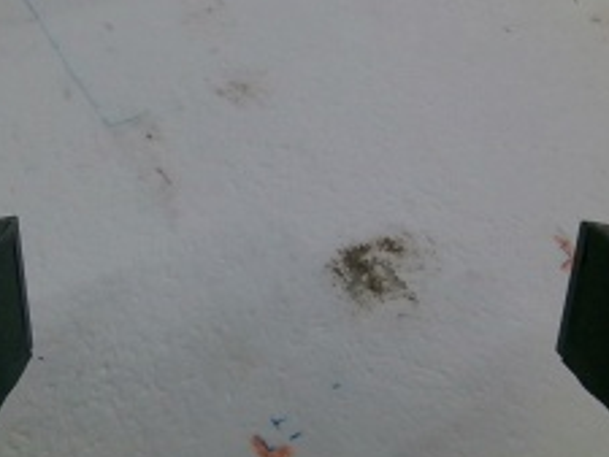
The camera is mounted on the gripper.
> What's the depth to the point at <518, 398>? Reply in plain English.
Depth: 145 millimeters.
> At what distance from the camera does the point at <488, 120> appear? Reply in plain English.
About 194 millimeters from the camera.
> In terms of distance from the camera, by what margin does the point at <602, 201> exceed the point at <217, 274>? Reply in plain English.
Roughly 32 millimeters farther from the camera.
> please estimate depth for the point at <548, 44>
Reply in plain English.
It's 219 millimeters away.
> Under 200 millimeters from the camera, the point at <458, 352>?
yes
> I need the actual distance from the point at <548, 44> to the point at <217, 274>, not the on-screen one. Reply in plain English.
Estimated: 151 millimeters.
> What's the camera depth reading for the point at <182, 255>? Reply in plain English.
It's roughly 151 millimeters from the lens.
